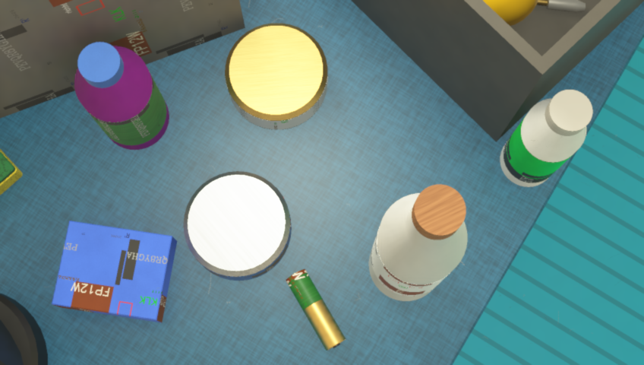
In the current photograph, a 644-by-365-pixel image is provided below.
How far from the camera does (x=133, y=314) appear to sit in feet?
2.39

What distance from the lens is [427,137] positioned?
0.79 meters

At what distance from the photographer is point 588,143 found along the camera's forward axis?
1584 millimetres

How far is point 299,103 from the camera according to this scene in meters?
0.76

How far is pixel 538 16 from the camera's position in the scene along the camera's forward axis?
2.661ft

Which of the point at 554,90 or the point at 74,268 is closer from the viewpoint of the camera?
the point at 74,268

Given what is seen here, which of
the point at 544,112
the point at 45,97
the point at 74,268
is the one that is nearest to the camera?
the point at 544,112

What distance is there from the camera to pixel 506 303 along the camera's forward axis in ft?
5.00

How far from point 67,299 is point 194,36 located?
24.0cm

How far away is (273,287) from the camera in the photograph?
762 mm

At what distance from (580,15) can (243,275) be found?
0.37 m

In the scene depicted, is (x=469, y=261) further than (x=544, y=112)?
Yes

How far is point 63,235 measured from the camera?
0.77 metres

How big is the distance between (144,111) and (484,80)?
260 mm

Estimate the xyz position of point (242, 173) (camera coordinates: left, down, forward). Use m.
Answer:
(0.064, -0.007, 0.749)

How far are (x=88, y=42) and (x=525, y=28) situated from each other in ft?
1.21

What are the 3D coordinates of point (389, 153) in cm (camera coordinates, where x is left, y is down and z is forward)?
(-5.7, -2.4, 78.7)
